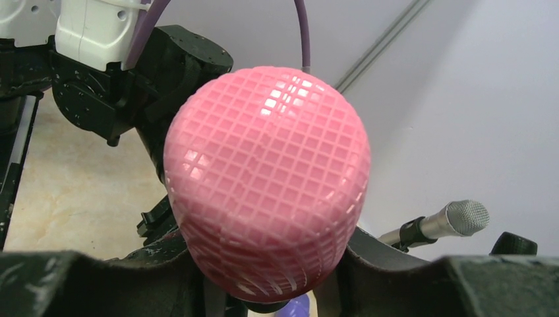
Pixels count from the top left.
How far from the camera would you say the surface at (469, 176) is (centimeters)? 64 cm, roughly.
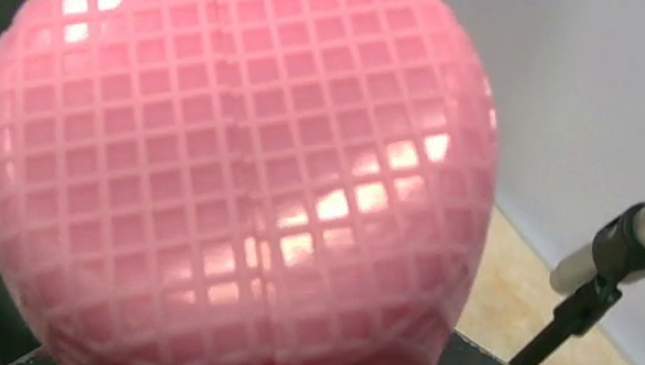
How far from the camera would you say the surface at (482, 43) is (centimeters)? 81 cm, roughly.
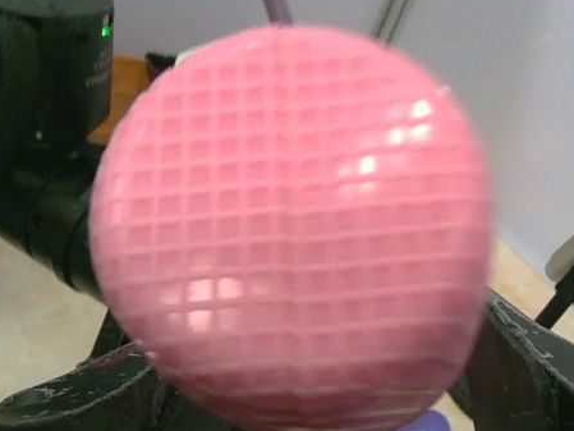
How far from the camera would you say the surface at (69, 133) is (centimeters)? 24 cm, roughly.
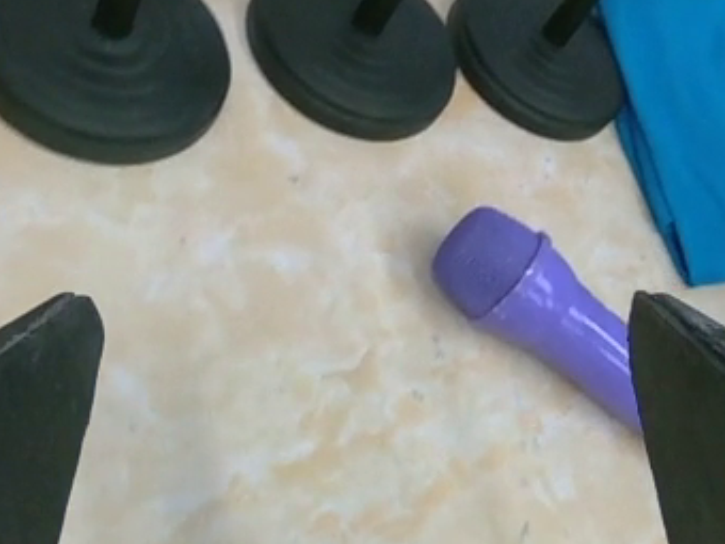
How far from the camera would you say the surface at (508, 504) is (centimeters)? 39 cm, roughly.
